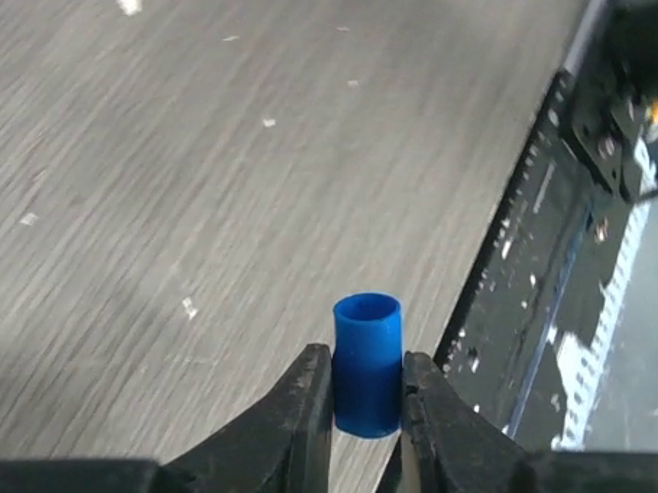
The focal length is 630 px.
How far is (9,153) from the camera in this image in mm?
191

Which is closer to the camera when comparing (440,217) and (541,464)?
(541,464)

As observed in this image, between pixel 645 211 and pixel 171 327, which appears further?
pixel 645 211

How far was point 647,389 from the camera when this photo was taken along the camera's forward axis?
413 millimetres

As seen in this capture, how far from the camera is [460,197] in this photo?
31.3 cm

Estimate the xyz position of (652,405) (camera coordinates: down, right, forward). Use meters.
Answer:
(0.112, 0.228, 0.417)

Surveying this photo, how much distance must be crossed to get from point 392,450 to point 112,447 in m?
0.12

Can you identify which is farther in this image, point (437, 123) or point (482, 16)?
point (482, 16)

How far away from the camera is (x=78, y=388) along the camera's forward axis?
0.20 meters

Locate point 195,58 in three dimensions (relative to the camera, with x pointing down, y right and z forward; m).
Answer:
(-0.067, -0.047, 0.231)

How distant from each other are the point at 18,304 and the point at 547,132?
0.972ft

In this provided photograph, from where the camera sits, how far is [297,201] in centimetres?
25.2

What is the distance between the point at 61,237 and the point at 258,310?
0.239 feet

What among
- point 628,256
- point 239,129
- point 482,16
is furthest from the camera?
point 628,256

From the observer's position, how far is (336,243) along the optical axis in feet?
0.86

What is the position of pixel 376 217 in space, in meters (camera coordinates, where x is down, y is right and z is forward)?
(-0.012, 0.022, 0.277)

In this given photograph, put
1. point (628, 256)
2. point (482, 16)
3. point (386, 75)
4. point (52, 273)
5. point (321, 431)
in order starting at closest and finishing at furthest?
1. point (321, 431)
2. point (52, 273)
3. point (386, 75)
4. point (482, 16)
5. point (628, 256)

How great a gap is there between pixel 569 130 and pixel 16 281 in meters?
0.31

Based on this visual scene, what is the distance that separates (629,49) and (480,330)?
224 millimetres

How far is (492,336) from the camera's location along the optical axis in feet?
1.05

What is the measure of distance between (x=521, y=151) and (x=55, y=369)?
0.895ft

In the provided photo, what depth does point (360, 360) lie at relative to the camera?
0.434 feet

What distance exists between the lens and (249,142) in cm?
24.1
